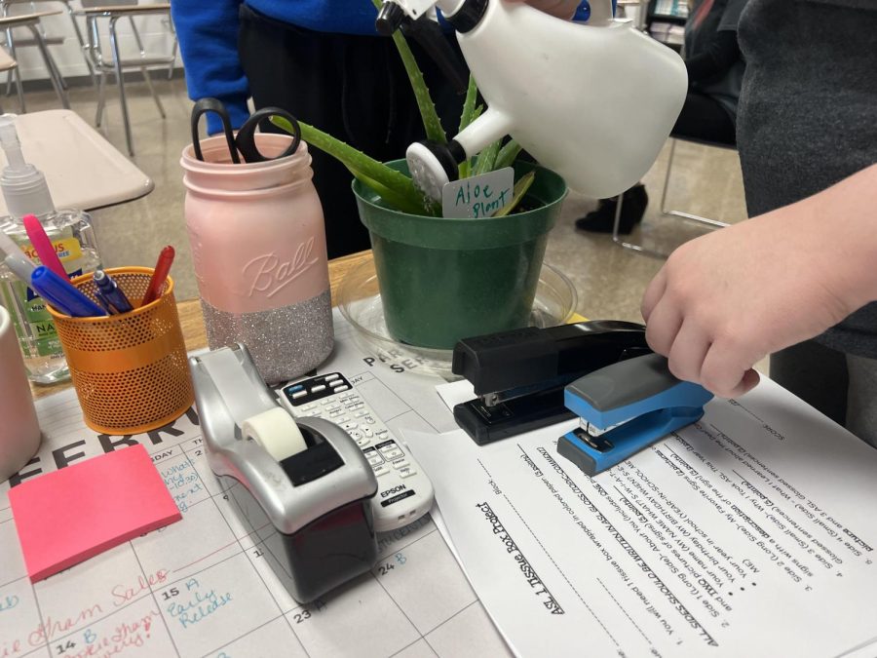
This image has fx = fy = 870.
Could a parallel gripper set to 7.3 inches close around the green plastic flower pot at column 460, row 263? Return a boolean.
True

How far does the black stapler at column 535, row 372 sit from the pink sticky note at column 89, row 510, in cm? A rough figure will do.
27 centimeters.

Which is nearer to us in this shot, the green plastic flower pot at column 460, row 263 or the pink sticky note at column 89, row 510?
The pink sticky note.

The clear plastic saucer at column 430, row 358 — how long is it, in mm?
175 millimeters.

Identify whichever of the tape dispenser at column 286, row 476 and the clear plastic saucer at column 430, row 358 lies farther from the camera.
The clear plastic saucer.

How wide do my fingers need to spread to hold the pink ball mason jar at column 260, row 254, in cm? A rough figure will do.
8 centimeters.

